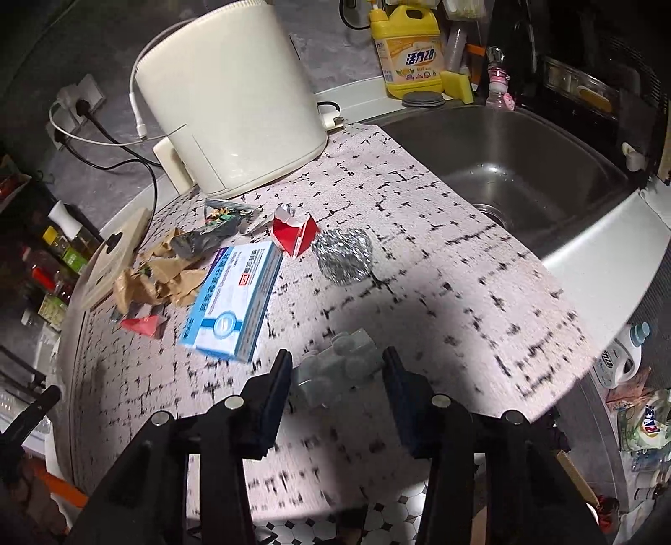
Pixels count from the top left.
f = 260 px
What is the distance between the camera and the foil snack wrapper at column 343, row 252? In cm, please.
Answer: 19.2 centimetres
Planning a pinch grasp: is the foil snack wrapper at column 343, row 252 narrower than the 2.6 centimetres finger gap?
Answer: Nope
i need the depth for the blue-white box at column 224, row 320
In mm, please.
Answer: 182 millimetres
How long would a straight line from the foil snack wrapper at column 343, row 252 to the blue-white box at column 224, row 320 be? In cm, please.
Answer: 10.4 centimetres
